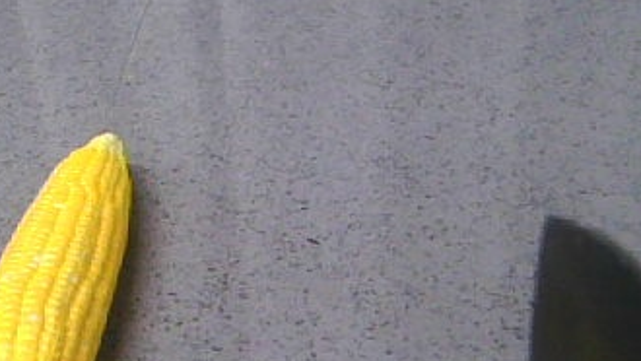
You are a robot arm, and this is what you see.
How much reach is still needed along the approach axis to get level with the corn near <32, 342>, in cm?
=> Around 18.8 centimeters.
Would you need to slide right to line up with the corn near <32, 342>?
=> No.
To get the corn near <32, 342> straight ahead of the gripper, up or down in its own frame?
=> Down.
